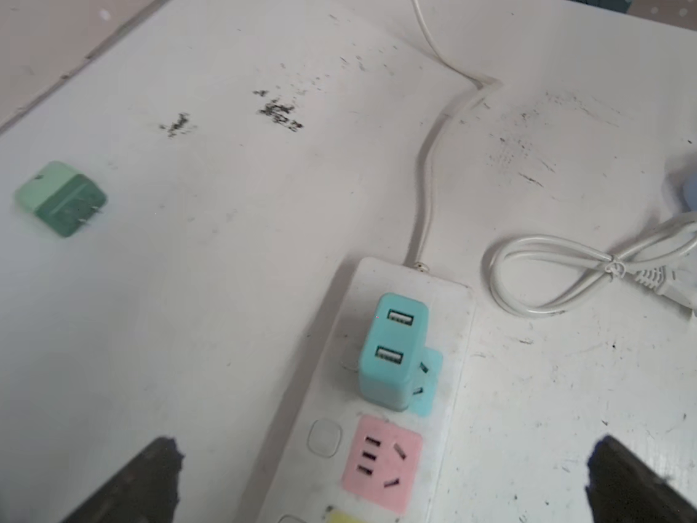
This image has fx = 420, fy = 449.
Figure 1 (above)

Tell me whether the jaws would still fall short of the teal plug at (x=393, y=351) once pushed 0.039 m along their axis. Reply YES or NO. YES
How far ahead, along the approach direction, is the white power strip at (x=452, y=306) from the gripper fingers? 0.139 m or so.
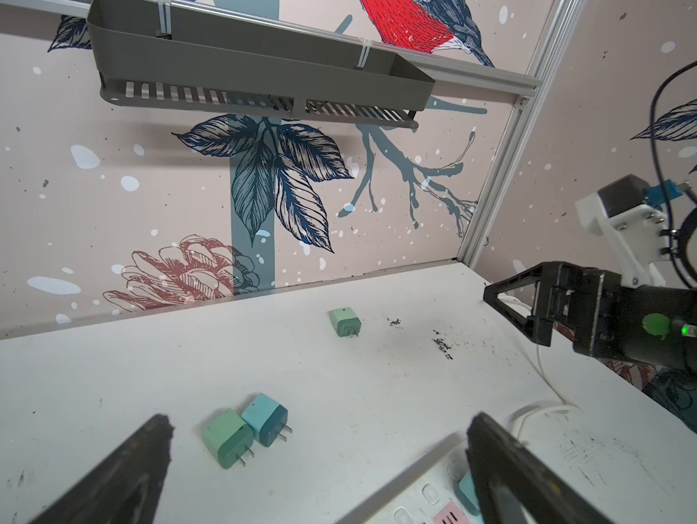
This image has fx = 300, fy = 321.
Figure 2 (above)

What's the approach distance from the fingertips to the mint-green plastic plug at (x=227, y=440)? Around 0.156 m forward.
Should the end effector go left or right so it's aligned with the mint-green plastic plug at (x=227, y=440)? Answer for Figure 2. I'm going with left.
